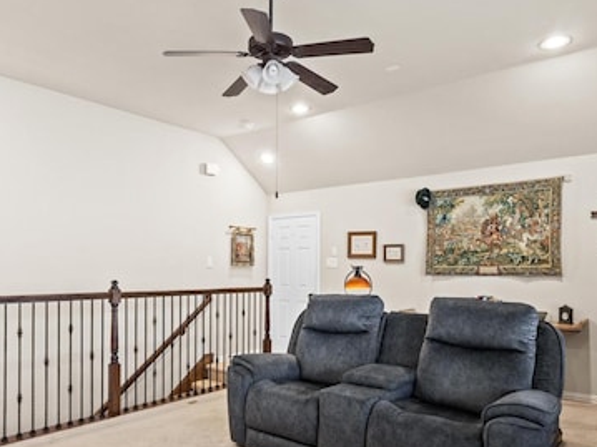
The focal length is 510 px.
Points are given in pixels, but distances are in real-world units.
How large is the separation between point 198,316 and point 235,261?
1.05 m

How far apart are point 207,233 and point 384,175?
231 cm

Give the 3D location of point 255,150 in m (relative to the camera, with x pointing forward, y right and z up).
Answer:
(6.72, -0.56, 0.93)

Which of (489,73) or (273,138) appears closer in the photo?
(489,73)

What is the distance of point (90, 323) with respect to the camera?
4977 millimetres

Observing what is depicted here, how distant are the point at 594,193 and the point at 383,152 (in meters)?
2.17

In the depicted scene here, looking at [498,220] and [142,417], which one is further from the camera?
[498,220]

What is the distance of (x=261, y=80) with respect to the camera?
3166 millimetres

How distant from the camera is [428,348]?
3024 millimetres

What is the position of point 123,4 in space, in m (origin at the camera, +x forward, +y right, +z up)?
(3.35, -1.11, 1.38)

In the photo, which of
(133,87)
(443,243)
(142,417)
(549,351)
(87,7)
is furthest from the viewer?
(443,243)

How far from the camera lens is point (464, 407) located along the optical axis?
2720 millimetres

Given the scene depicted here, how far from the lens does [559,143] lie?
5.01 meters

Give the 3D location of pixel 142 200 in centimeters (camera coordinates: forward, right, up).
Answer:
(567, -173, 25)

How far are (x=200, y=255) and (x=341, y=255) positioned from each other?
183cm

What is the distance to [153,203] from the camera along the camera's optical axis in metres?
5.80

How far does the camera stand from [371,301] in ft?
11.5

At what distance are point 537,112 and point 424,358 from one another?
114 inches

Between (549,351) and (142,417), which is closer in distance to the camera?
(549,351)

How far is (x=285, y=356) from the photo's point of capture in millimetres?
3584

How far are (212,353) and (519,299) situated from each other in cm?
348

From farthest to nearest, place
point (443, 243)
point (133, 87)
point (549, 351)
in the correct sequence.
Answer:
point (443, 243), point (133, 87), point (549, 351)

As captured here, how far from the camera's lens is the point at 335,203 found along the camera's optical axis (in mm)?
6869
